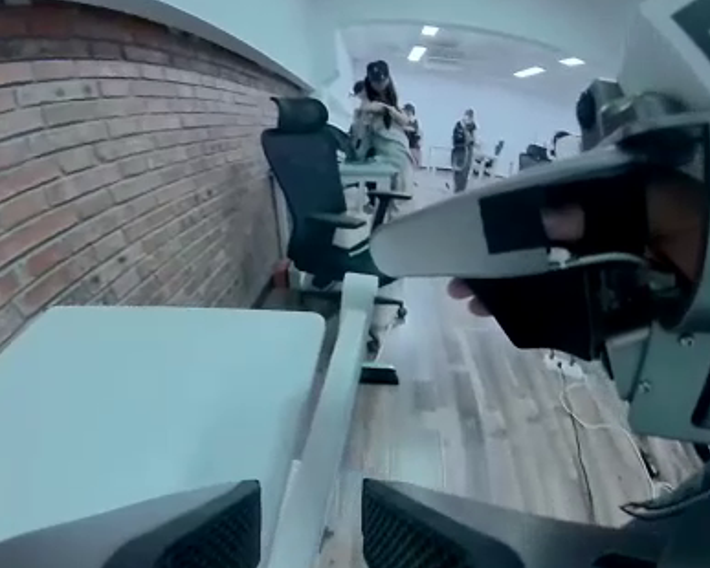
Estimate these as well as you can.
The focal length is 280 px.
1. Where along the depth axis is point (x=428, y=332), counting from the camera? Use meters. Roughly is fine.
1.58 m
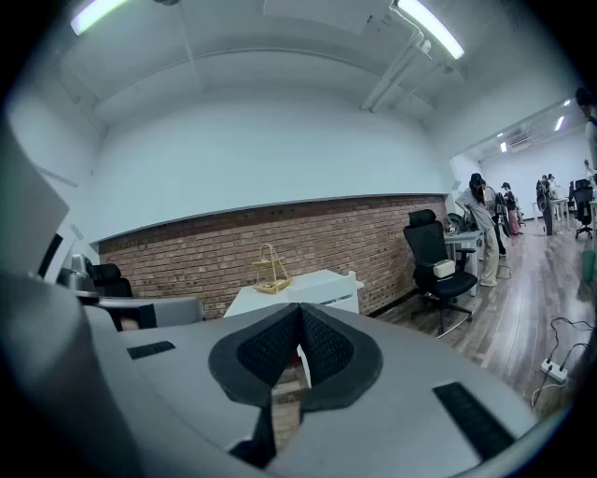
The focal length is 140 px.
2. Where along the depth axis is point (x=298, y=139), counting from the camera? Use meters. Roughly is fine.
1.29 m
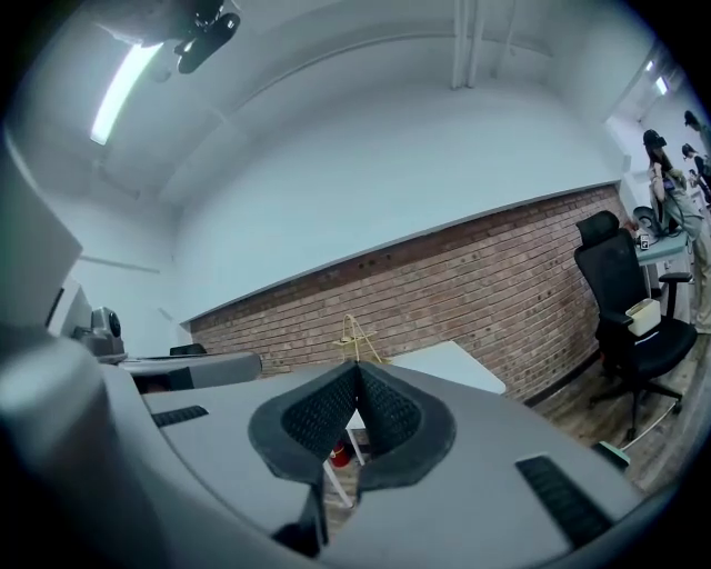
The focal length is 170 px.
3. Where along the depth axis is point (x=272, y=261), counting from the camera? Use meters. Roughly is fine.
1.16 m
